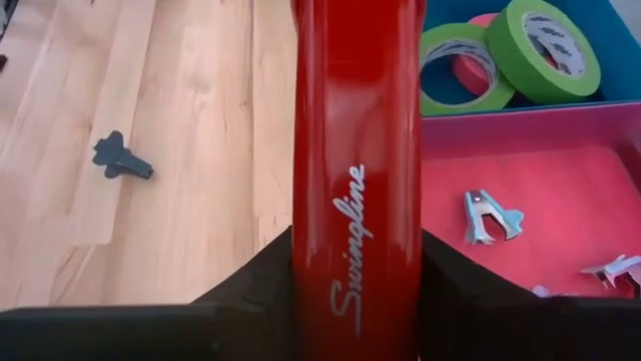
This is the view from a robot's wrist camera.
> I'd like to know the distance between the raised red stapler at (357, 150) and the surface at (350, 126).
0.6 centimetres
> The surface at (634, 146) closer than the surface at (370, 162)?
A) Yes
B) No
B) No
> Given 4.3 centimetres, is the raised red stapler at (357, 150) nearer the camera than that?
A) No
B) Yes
A) No
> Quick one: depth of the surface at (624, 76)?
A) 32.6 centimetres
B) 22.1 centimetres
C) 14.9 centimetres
A) 32.6 centimetres
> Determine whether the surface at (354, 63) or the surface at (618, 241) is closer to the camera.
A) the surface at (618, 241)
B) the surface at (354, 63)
B) the surface at (354, 63)
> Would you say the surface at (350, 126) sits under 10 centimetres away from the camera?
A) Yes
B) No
A) Yes
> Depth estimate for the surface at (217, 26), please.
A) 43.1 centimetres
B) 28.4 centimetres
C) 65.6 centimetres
A) 43.1 centimetres
